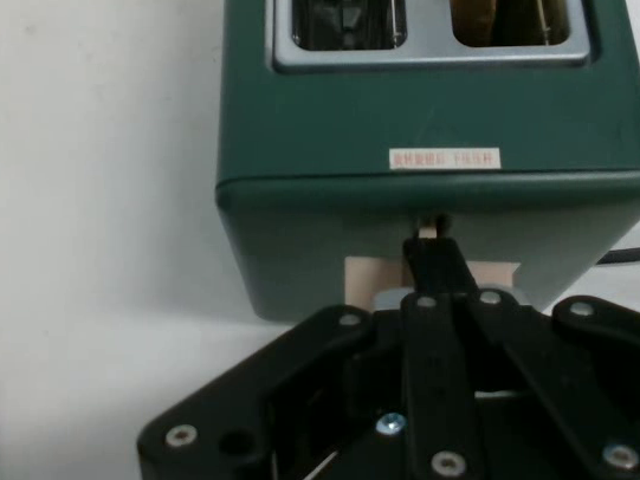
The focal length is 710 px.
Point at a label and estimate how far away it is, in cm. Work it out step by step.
Position in the image: (444, 157)
Opposite edges: (389, 159), (499, 159)
Span in the image = 499 - 389 = 110 px
Physical span ≈ 3.0 cm
Depth = focal length * physical span / span in the image = 710 * 3.0 / 110 = 19.4 cm
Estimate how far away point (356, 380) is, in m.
0.139
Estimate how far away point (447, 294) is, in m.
0.150
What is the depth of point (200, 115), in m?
0.382
